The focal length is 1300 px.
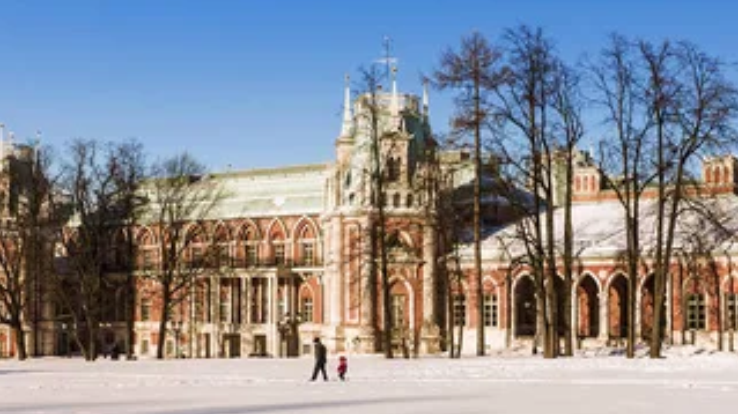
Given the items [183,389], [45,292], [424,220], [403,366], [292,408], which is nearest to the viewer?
[292,408]

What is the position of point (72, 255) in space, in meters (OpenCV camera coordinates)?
(-15.34, 2.51, 67.94)

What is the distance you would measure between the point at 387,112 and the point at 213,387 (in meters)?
33.2

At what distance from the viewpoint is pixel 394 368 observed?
41627 mm

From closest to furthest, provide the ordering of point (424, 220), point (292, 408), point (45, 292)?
point (292, 408), point (424, 220), point (45, 292)

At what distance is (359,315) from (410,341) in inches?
114

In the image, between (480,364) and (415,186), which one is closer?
(480,364)

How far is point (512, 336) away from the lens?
222ft

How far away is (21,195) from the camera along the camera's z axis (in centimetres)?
7455

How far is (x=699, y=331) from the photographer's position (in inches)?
2548

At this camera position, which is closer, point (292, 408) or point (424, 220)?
point (292, 408)

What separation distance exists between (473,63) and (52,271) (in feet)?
104

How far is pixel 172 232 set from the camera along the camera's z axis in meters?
67.4

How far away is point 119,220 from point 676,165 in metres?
32.0

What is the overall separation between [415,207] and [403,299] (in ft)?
16.4

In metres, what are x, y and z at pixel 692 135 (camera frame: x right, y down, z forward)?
(11.53, -2.55, 45.78)

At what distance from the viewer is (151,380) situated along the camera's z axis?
37.2 metres

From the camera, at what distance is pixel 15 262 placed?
2712 inches

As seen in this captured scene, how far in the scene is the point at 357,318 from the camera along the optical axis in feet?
211

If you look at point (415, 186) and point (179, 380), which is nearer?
point (179, 380)

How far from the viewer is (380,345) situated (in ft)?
204

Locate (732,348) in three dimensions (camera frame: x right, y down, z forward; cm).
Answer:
(1658, 645, 5883)

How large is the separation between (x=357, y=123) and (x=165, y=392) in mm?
36054
